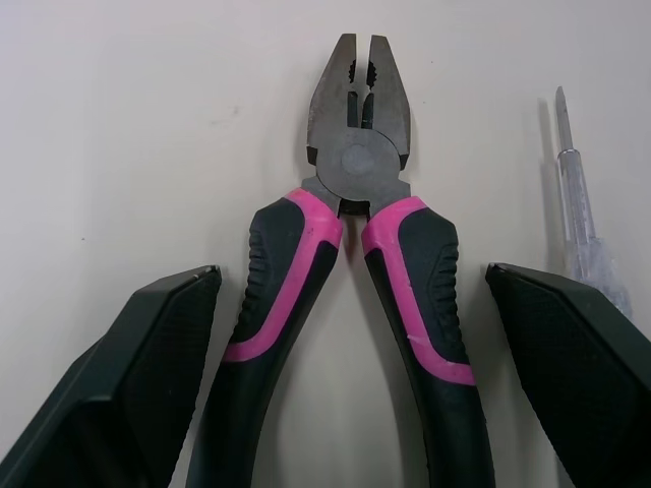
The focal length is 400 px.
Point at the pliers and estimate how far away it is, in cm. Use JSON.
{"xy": [358, 157], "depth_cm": 10.3}
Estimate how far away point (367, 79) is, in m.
0.12
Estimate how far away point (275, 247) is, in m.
0.09
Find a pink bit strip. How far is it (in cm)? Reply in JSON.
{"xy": [380, 233], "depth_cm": 9.1}
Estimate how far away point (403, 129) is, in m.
0.11
